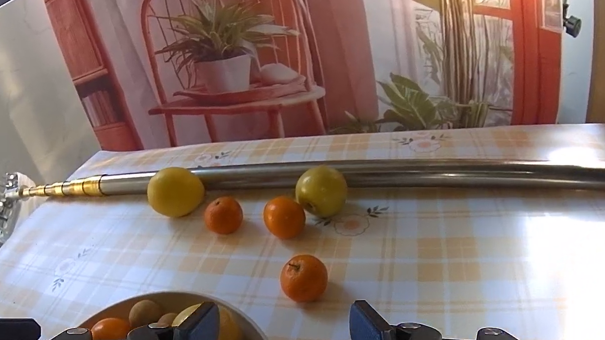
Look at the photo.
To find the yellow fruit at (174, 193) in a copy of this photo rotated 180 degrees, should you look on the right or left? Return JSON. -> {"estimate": "right"}
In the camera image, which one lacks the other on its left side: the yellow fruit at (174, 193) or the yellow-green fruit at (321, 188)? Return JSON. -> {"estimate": "the yellow fruit"}
